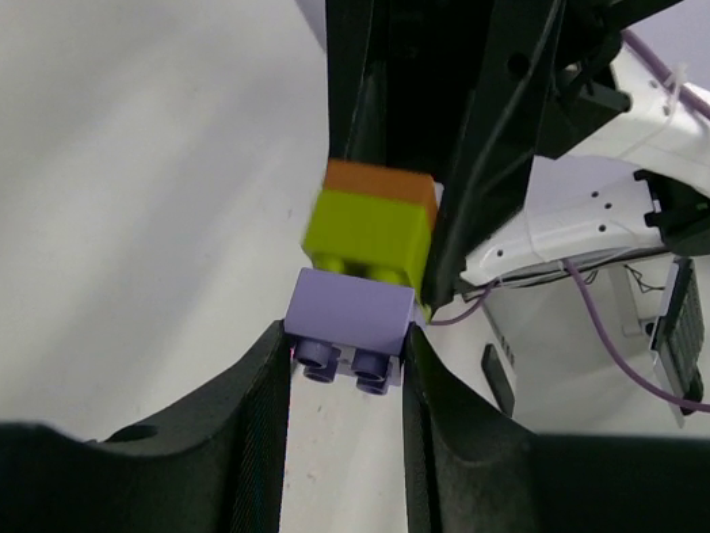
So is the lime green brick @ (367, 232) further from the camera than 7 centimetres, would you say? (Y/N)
Y.

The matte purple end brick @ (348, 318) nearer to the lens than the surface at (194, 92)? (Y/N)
Y.

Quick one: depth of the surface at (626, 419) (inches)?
Roughly 51.3 inches.

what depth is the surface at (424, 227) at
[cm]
Roughly 15.6 centimetres.

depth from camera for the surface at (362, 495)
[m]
Roughly 0.593 metres.

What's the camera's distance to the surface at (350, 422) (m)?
Roughly 0.598 metres.

